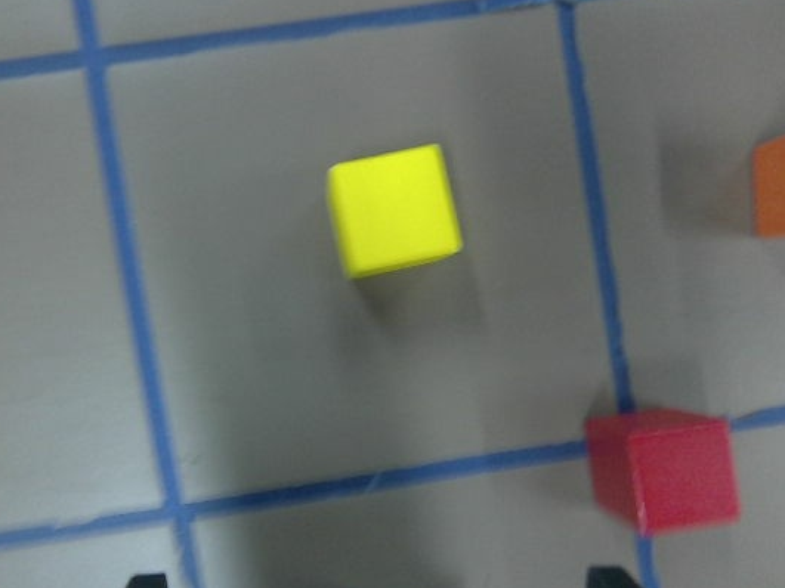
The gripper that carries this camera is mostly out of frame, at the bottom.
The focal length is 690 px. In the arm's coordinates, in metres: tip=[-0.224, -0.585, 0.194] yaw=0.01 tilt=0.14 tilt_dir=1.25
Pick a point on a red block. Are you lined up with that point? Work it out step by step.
Red block: pixel (661, 463)
Spot straight below the gripper: (328, 458)
Gap right in the image ≈ 0.150 m
Gap up in the image ≈ 0.001 m
Image right, in the arm's axes = (cos(yaw), sin(yaw)) = (cos(0.01), sin(0.01)) = (1.000, 0.010)
Image up, in the arm's axes = (-sin(yaw), cos(yaw)) = (-0.010, 1.000)
Move = gap right × image right + gap up × image up = 0.150 × (1.000, 0.010) + 0.001 × (-0.010, 1.000) = (0.150, 0.003) m
New position = tip + move = (-0.224, -0.585) + (0.150, 0.003) = (-0.074, -0.582) m
Length of the move = √(0.150² + 0.003²) = 0.150 m
Lined up (within 0.02 m)? 0.150 ≥ 0.02, so no
